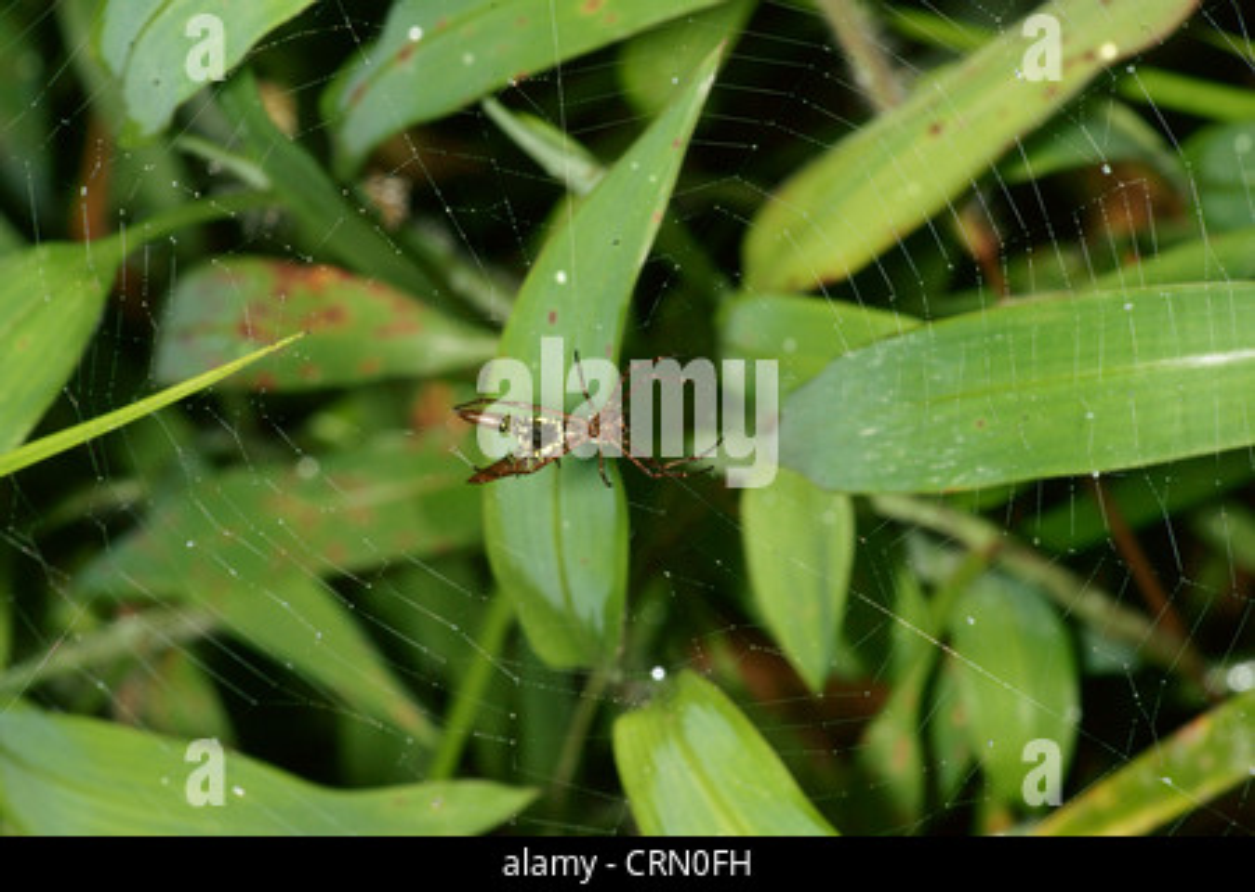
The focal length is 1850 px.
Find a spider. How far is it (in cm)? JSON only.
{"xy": [561, 436], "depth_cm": 15.1}
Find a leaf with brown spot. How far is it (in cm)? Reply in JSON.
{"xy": [319, 310], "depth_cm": 16.1}
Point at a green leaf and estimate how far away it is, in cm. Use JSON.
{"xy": [589, 321], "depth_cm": 14.0}
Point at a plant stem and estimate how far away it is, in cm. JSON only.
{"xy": [472, 689], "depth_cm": 16.2}
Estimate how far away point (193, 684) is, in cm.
17.0
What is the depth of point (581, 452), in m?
0.152
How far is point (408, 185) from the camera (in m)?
0.162
